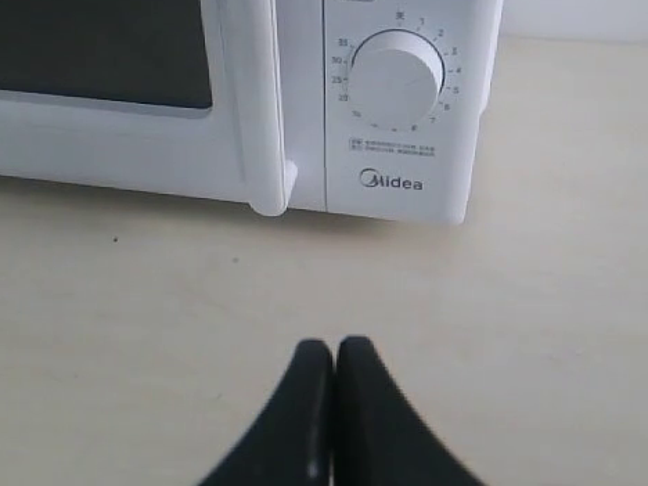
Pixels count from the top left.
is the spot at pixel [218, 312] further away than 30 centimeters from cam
Yes
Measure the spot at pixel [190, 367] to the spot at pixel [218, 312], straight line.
About 3.8 centimeters
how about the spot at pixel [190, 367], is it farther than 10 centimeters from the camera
Yes
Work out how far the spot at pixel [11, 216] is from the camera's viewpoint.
About 43.2 centimeters
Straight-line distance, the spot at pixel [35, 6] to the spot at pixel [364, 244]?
About 22.1 centimeters
